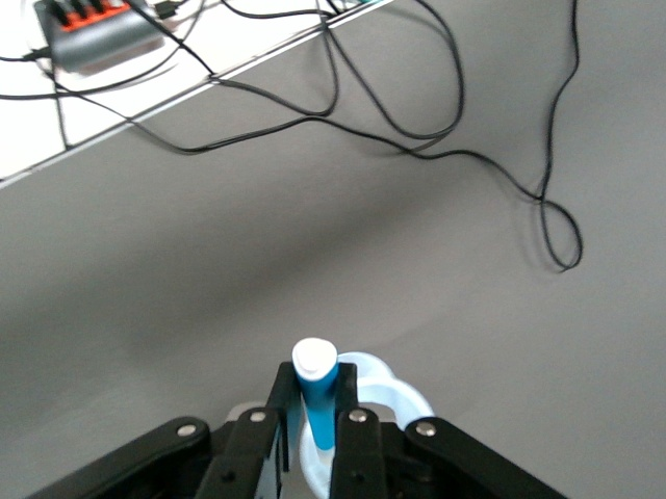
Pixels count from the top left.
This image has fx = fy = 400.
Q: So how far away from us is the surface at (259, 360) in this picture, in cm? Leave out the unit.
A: 35.5
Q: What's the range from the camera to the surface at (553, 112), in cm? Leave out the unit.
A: 40.4
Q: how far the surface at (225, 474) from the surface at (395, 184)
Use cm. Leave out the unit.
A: 32.4
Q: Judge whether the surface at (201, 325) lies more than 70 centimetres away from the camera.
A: No
